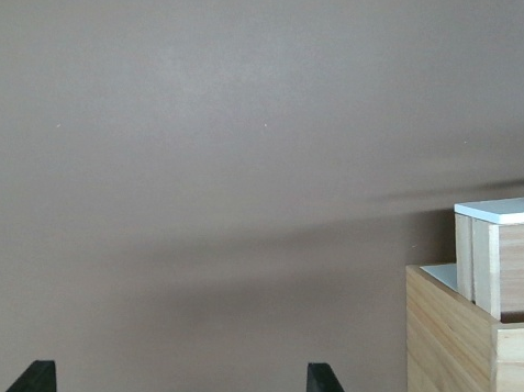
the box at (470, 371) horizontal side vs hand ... right
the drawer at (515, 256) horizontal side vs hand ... right
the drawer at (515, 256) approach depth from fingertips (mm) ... 225
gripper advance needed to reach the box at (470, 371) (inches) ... 9.6
